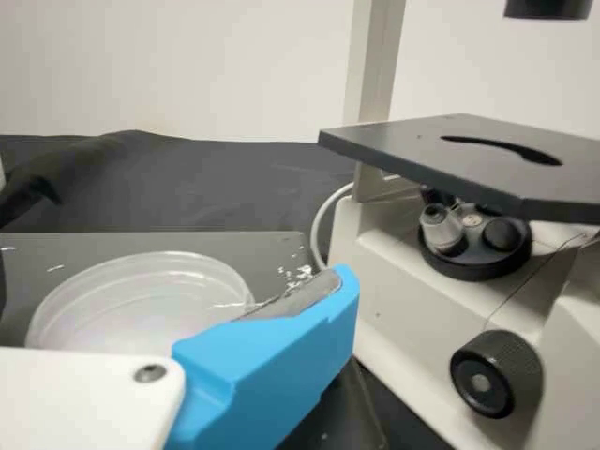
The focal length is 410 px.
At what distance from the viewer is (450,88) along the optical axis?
0.87 metres

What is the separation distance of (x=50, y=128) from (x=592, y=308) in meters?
1.09

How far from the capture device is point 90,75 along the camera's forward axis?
91.6 centimetres

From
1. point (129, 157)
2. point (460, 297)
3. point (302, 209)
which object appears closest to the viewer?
point (460, 297)

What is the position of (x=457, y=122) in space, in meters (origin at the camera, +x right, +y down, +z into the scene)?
(0.131, -0.085, 0.336)

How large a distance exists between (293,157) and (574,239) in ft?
1.94

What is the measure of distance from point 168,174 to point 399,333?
21.02 inches

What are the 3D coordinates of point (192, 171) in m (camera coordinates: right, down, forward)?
(-0.185, -0.098, 0.732)

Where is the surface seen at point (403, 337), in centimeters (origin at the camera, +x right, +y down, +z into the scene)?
(7.7, 8.0, 29.5)

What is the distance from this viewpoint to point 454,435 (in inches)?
10.31

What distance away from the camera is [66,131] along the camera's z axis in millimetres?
975

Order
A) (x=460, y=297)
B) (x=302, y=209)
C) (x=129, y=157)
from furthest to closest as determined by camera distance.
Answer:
(x=129, y=157), (x=302, y=209), (x=460, y=297)

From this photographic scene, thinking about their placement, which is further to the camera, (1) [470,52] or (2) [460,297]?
(1) [470,52]

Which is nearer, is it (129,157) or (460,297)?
(460,297)

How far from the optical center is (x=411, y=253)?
0.974 feet

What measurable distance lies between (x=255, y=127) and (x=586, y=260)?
0.81 metres

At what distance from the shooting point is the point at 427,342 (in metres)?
0.28

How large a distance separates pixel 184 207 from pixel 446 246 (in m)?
0.43

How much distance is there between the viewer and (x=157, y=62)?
898mm

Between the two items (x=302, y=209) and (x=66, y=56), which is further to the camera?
(x=66, y=56)

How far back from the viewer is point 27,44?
2.915 ft

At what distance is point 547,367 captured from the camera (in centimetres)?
21.3

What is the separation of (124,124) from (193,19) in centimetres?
28.8
